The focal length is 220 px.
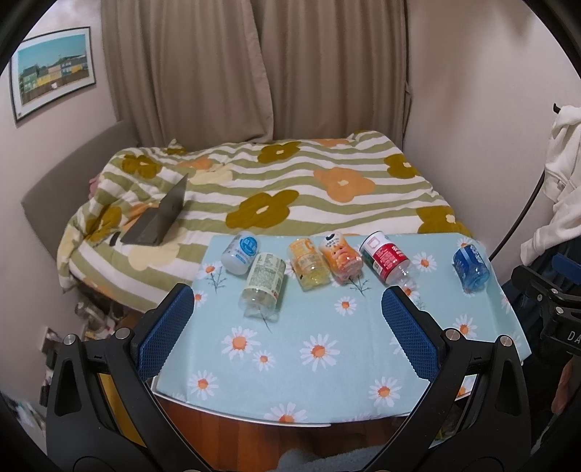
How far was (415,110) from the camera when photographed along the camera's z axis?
1.164m

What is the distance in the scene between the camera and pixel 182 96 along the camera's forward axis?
1.298 metres

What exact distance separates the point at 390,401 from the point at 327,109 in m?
1.602

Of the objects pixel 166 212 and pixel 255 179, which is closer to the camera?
pixel 166 212

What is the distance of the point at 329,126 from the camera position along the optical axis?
4.931ft

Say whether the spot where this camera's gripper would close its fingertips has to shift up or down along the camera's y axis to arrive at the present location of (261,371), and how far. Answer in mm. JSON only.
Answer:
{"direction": "down", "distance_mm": 199}

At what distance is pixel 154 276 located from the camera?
712 mm

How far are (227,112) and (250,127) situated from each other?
0.662 ft

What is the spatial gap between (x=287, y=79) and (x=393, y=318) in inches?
61.32

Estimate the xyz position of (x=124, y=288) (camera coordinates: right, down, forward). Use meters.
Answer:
(-0.668, 0.266, 0.705)

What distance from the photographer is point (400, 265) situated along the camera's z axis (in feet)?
1.210

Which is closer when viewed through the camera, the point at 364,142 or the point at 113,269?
the point at 113,269

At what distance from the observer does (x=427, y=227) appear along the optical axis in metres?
0.620

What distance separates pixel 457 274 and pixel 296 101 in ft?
4.626

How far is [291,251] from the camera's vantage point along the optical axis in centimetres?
42.7

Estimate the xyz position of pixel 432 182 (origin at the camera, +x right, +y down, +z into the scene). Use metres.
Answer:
(0.862, -0.244, 1.127)

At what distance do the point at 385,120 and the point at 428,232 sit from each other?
3.785 ft

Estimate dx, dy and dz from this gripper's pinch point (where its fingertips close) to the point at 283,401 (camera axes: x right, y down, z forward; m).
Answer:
(-0.008, 0.229, 0.123)

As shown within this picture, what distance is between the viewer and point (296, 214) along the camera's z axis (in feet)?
2.697

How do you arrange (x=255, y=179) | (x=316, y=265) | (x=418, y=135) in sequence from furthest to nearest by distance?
(x=418, y=135) → (x=255, y=179) → (x=316, y=265)

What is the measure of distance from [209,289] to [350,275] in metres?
0.280

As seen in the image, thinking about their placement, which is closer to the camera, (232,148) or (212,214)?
(212,214)

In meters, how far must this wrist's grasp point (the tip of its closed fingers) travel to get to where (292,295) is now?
0.291

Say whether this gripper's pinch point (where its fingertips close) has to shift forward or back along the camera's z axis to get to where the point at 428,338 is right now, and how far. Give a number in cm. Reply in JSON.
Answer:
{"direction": "back", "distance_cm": 6.5}

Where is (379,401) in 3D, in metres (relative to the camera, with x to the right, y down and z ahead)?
(0.137, 0.267, 0.235)

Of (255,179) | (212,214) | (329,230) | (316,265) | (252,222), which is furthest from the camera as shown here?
(255,179)

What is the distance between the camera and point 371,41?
3.485 feet
